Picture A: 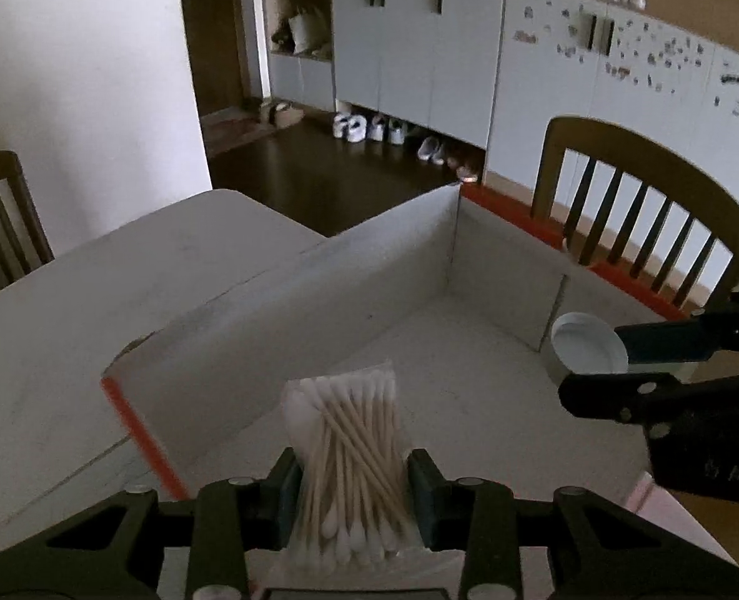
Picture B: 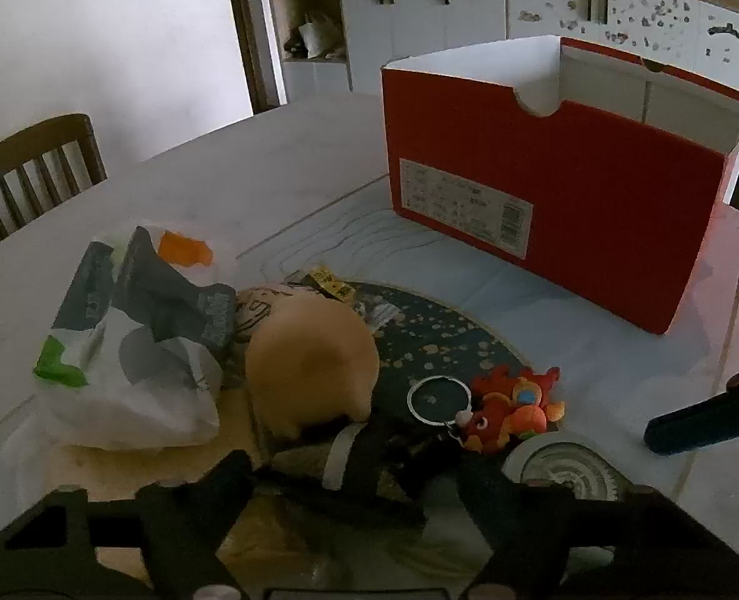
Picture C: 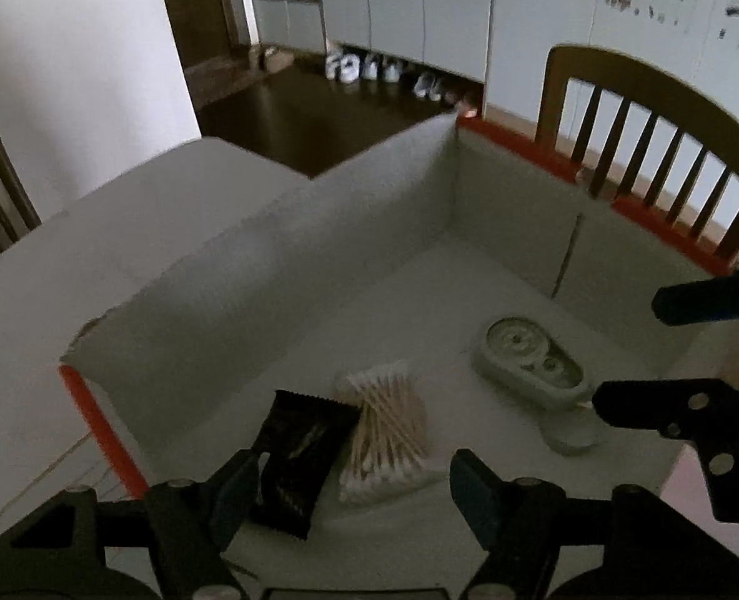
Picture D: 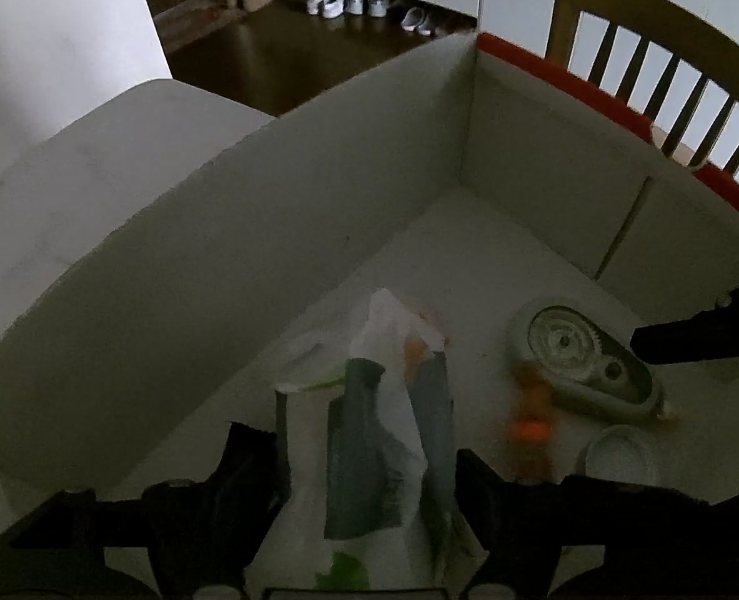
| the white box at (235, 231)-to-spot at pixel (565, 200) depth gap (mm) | 58 |
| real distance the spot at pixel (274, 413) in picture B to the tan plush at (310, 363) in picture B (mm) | 22 |
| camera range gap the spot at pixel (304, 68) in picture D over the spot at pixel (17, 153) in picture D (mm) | 936 |
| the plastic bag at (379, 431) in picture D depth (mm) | 117 |
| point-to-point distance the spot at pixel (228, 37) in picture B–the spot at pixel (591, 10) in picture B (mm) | 1374 |
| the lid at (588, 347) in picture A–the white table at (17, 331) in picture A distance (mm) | 486 |
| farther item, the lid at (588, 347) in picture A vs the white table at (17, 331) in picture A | white table |
